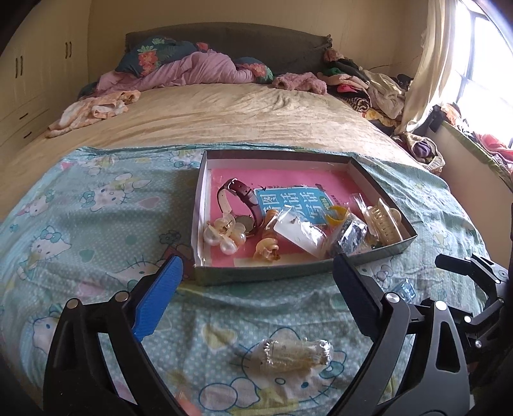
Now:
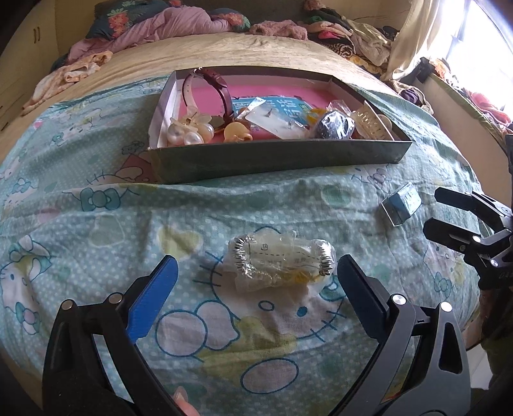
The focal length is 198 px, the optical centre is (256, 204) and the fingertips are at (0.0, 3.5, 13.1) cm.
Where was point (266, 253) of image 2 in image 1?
[284, 351]
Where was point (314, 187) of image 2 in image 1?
[325, 296]
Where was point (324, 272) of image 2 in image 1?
[323, 363]
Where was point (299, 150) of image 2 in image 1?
[316, 266]
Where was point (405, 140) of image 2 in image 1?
[411, 236]
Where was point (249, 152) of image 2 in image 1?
[276, 271]
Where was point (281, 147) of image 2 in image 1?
[302, 267]
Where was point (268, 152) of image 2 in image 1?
[292, 270]
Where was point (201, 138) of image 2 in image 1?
[234, 245]
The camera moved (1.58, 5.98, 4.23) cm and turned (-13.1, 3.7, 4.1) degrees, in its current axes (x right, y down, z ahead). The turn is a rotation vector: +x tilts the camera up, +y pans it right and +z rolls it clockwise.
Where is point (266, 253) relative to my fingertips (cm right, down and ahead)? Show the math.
Same point in image 1: (284, 351)
Lens distortion: too large to triangulate
Depth ≈ 11.6 cm
Right of the camera = (x - centre x) * depth / focal length = (266 - 256) * 11.6 / 198 = 0.6 cm
Down from the camera = (y - centre y) * depth / focal length = (253 - 204) * 11.6 / 198 = 2.9 cm
From the fingertips = (right, down, depth) - fingertips = (0.6, 2.9, 11.6) - (0.0, 3.5, 13.1) = (0.6, -0.6, -1.5) cm
Would the fingertips close on that exact spot? yes
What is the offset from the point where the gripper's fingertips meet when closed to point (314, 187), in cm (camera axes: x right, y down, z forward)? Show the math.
Same point in image 1: (325, 296)
Lens distortion: too large to triangulate
Depth ≈ 15.8 cm
Right of the camera = (x - centre x) * depth / focal length = (314 - 256) * 15.8 / 198 = 4.6 cm
Down from the camera = (y - centre y) * depth / focal length = (187 - 204) * 15.8 / 198 = -1.4 cm
From the fingertips = (right, down, depth) - fingertips = (4.6, -1.4, 15.8) - (0.0, 3.5, 13.1) = (4.6, -4.9, 2.7) cm
Would the fingertips close on that exact spot? no
